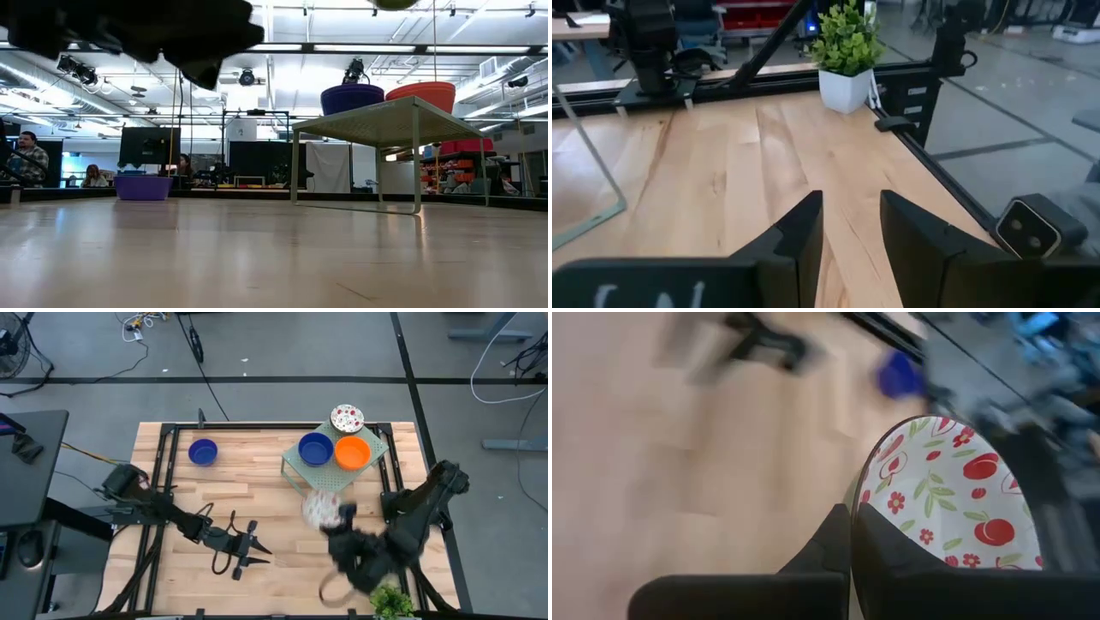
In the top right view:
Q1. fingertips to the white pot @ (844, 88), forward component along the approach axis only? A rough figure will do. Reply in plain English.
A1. About 14 inches.

